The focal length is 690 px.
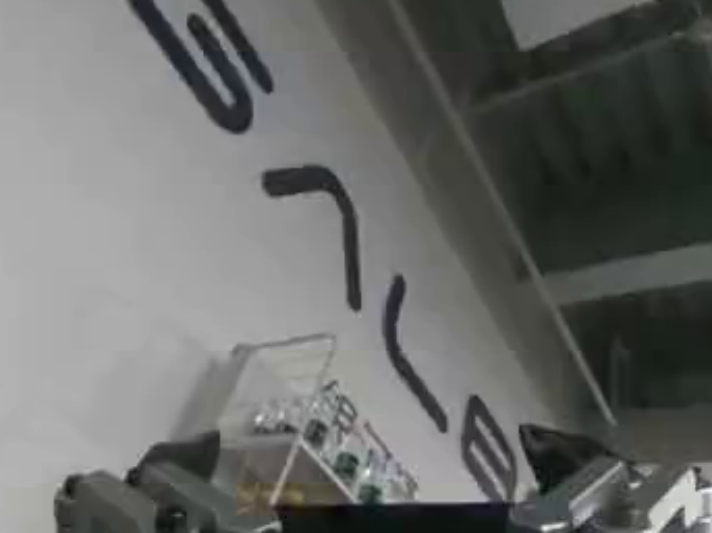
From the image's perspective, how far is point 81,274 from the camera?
4.426ft

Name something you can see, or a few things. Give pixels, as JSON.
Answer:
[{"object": "clear plastic box", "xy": [297, 415]}]

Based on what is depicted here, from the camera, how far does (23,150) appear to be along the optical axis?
4.234ft

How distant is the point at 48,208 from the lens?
4.309ft

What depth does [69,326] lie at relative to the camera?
4.287 feet

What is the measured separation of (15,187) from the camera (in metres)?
1.264

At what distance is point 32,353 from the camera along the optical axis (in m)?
1.233

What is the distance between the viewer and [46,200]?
4.304ft
